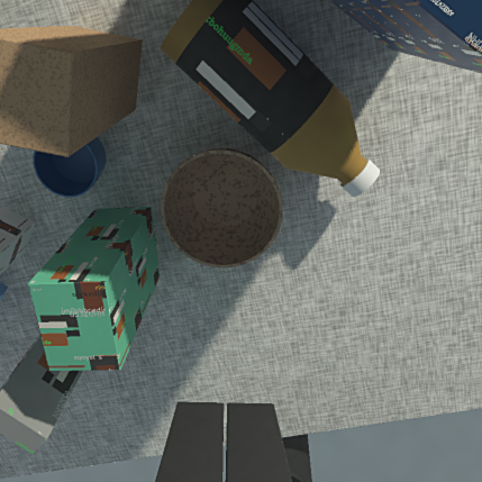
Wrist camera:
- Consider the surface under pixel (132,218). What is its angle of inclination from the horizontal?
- 90°
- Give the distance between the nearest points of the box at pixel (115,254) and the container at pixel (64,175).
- 23 mm
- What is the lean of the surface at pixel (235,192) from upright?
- 90°
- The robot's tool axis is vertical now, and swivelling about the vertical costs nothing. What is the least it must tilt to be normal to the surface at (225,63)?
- 11°
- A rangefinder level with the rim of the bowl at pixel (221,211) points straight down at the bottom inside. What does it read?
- 46 mm
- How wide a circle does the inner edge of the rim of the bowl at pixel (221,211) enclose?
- 95 mm
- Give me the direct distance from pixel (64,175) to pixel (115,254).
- 136 mm
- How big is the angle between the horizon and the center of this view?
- 69°
